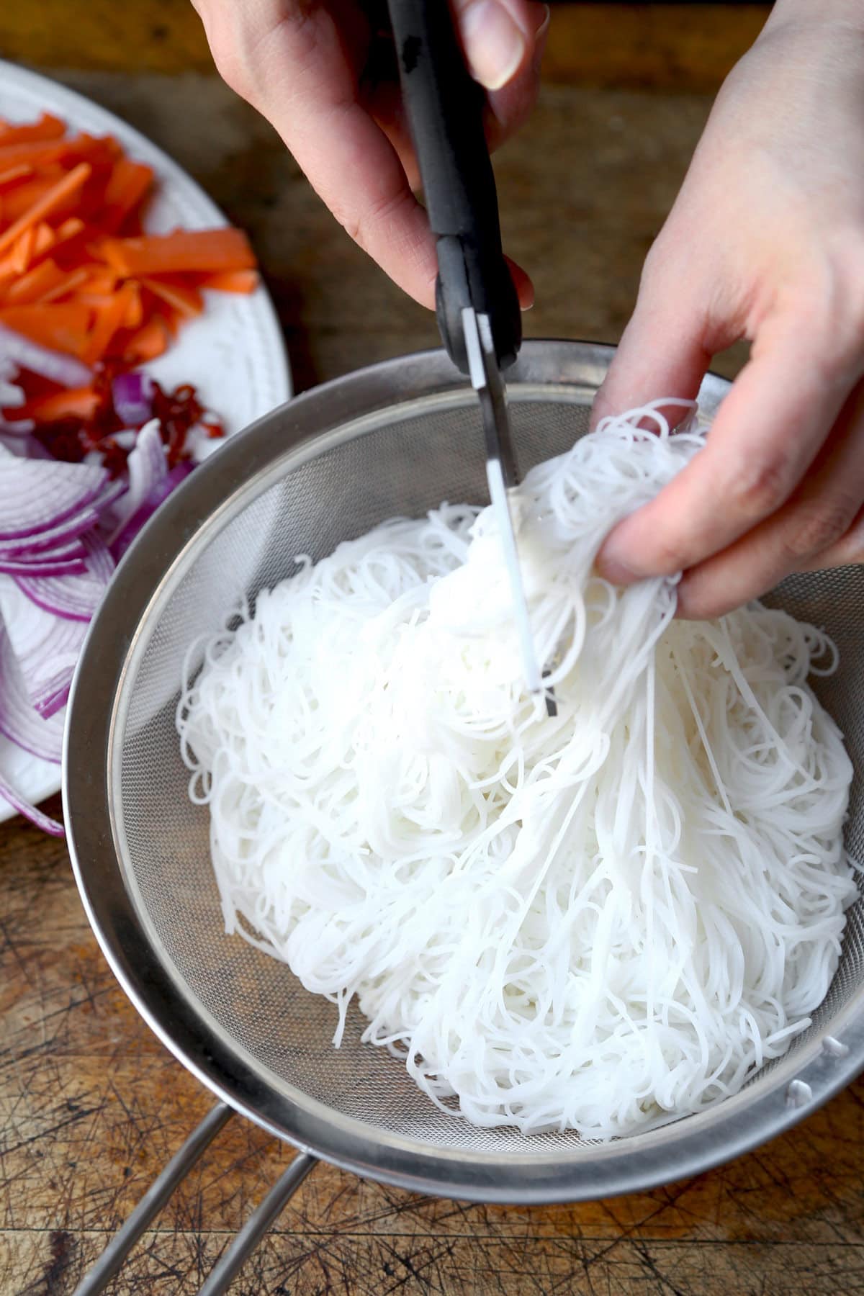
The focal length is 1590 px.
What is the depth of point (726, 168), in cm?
36.3
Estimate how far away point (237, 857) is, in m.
0.448
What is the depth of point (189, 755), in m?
0.475
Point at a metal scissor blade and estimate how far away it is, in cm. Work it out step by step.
Position in the image: (499, 472)
Edges: (470, 309), (533, 693)
Size in pixels = √((533 - 470)² + (693 - 309)²) = 389 px
Physical size ≈ 9.0 cm
Distance = focal length · physical size / size in pixels = 1590 · 9.0 / 389 = 36.8 cm
